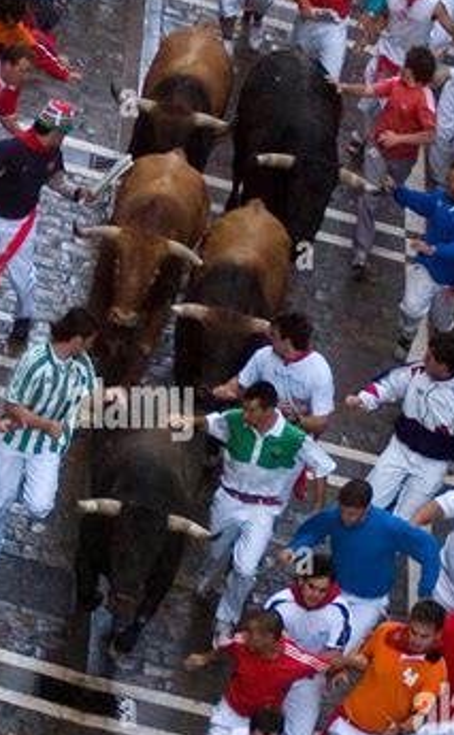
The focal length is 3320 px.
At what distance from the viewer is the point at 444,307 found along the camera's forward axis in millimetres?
21978

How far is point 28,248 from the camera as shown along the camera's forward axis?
20.5 metres

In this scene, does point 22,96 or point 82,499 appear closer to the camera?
point 82,499

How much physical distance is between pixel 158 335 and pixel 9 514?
196cm

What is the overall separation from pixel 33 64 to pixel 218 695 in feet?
13.7

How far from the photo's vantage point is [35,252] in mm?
21519

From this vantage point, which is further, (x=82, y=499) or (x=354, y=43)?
(x=354, y=43)

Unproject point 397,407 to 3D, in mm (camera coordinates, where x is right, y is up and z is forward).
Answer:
(1110, -264, 21637)

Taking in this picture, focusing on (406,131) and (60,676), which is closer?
(60,676)

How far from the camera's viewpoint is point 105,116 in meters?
23.7

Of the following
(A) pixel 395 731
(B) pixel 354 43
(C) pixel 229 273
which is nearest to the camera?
(A) pixel 395 731

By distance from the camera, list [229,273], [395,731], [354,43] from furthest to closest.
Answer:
1. [354,43]
2. [229,273]
3. [395,731]

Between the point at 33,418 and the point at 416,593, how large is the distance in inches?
127

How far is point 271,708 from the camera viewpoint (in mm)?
16471

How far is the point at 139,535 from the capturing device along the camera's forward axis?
18.3 meters

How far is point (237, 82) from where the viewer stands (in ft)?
81.7

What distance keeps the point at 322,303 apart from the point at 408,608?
3.26 metres

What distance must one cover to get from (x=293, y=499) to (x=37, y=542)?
1627 millimetres

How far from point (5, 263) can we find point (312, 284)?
3.14m

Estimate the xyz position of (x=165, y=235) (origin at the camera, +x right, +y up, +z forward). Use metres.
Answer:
(-0.38, 0.82, 20.59)

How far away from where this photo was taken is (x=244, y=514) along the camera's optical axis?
1878 centimetres

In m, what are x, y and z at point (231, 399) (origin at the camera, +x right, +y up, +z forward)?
(0.02, -0.18, 19.03)

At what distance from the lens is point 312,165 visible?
21.9 metres
